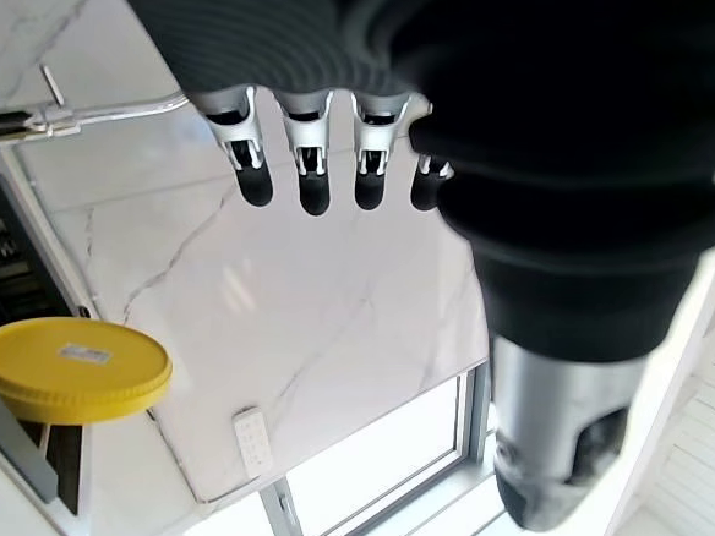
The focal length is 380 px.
Question: Is the separation between the spot at pixel x=88, y=375 and the camera under 0.15 m?
Answer: No.

Question: Of the spot at pixel x=120, y=231 and the spot at pixel x=508, y=485, which has the smaller depth?
Answer: The spot at pixel x=508, y=485.

Question: what's the real distance the spot at pixel x=107, y=366 to the spot at pixel x=196, y=443
Answer: 0.583 m.

Question: Estimate the camera's range to the spot at pixel x=196, y=27.
Answer: 0.074 m.

